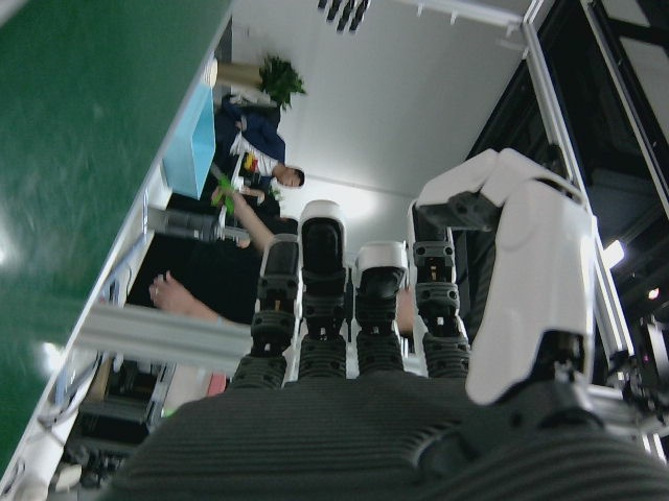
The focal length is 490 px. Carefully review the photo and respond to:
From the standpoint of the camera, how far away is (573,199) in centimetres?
9.1

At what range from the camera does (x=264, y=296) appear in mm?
183

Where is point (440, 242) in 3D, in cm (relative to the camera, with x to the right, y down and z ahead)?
(4.0, -0.4, 18.5)

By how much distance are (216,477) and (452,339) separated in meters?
0.118

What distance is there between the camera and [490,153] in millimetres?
110

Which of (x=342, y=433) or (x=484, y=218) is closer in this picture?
(x=342, y=433)

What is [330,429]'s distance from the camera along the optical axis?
0.267 feet

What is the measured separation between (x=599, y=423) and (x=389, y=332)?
13.6 centimetres

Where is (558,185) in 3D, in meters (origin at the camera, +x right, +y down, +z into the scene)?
(0.043, -0.013, 0.094)

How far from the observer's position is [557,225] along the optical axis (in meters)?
0.084

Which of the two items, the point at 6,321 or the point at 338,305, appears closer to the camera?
the point at 338,305

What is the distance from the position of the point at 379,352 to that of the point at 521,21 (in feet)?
4.312

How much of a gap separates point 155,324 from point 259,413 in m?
0.552

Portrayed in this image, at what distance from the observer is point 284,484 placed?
0.071 m

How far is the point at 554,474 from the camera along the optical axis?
0.061m

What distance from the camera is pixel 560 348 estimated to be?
0.074 metres

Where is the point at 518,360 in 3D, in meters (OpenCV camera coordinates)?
(0.028, 0.016, 0.075)

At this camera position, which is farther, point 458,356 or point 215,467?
point 458,356

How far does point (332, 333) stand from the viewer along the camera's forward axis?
0.626 feet

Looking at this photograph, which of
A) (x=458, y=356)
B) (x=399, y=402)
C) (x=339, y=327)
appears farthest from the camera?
(x=339, y=327)

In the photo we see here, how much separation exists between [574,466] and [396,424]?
0.096 ft

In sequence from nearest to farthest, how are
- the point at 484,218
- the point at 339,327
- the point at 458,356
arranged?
the point at 484,218 → the point at 458,356 → the point at 339,327
